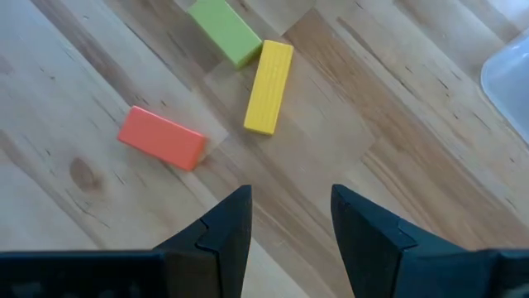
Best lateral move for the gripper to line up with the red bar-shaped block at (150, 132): left.
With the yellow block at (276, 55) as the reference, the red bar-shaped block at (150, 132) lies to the left in the picture.
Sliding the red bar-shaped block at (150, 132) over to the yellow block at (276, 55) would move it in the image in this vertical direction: up.
